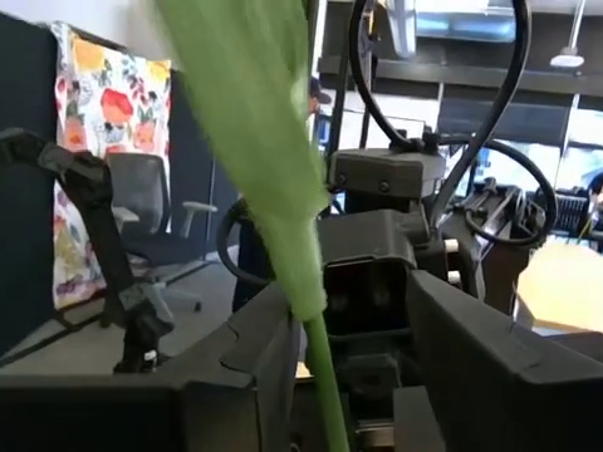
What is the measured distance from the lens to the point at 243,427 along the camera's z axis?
0.050 metres

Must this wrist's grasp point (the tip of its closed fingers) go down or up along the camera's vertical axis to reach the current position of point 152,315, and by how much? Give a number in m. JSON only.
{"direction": "down", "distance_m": 0.145}

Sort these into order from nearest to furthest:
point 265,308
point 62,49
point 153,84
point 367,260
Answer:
point 265,308
point 367,260
point 62,49
point 153,84

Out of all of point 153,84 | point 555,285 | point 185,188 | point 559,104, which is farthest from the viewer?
point 559,104

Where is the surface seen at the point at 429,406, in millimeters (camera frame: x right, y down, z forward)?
(44, 62, 139)

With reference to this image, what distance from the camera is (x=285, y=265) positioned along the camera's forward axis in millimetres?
88

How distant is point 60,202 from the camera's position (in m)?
2.420

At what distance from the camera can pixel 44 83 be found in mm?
2233

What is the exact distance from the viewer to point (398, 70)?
4811 mm

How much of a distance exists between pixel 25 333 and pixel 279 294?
107.08 inches

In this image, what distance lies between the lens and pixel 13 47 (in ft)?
6.735

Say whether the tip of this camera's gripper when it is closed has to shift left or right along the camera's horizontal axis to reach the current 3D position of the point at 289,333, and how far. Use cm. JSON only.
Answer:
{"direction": "left", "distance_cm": 1.9}

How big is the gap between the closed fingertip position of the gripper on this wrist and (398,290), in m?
0.060

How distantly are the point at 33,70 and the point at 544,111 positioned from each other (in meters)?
4.589

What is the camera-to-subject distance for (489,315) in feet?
0.251

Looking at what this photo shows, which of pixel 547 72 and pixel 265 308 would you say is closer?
pixel 265 308

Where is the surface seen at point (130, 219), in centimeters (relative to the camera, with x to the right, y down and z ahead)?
(-105.1, -4.3, 257.8)

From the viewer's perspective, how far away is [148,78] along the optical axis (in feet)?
9.516

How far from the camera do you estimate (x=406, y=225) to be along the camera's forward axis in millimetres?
180

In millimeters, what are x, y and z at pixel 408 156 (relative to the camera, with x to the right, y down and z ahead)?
(60, -39, 225)

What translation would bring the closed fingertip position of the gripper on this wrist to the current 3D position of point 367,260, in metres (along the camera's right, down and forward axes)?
(0.009, -0.004, 0.048)

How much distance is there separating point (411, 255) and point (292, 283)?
8.5 cm

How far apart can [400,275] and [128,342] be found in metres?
0.695

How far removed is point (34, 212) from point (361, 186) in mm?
2505

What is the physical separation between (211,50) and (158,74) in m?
3.259

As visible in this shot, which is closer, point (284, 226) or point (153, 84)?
point (284, 226)
